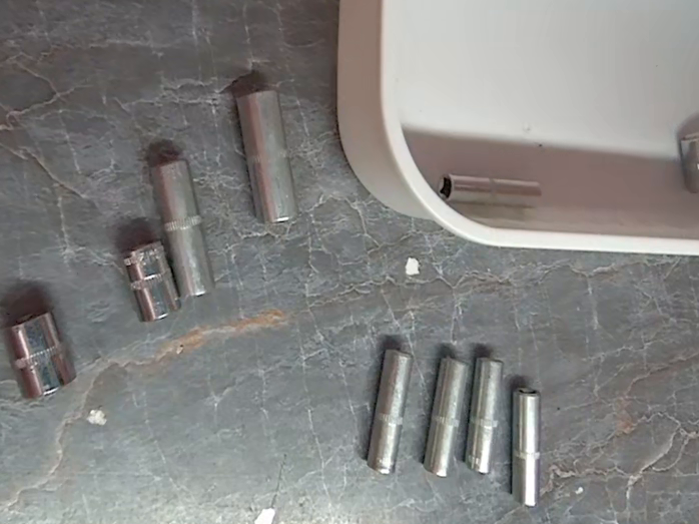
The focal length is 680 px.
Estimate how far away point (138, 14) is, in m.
0.257
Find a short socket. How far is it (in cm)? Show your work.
Location: (40, 358)
Endpoints: (25, 318), (52, 392)
Size in the image = sqrt((52 - 25)^2 + (392 - 318)^2) = 79 px
True size: about 2.5 cm
Depth = focal length * true size / size in the image = 680 * 2.5 / 79 = 21.5 cm
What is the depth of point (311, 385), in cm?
28.1
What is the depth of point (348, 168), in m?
0.285
